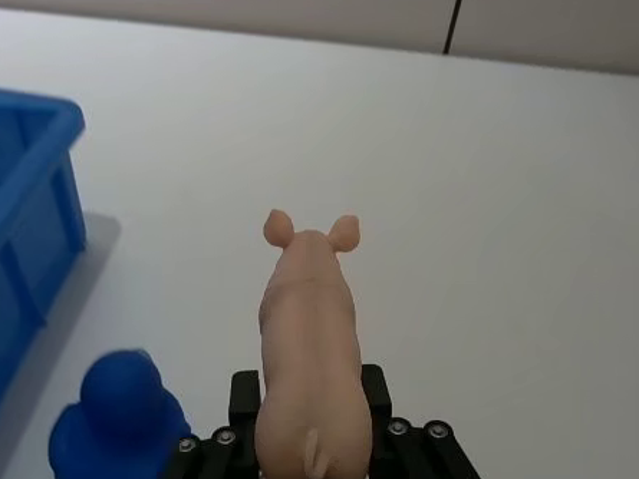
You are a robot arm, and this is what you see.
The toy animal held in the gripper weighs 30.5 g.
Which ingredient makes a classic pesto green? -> Fresh basil
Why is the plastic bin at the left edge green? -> It's blue, not green.
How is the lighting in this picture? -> The lighting is soft and rather dim, with a faint shadow beside the bin.
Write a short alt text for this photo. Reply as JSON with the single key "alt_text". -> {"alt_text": "A toy pig held in a black gripper above a white surface, with a blue bin and a rounded blue object to the left."}
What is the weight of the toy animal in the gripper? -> The toy animal weighs 30.5 g.
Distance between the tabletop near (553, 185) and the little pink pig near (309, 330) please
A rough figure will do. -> 256 mm
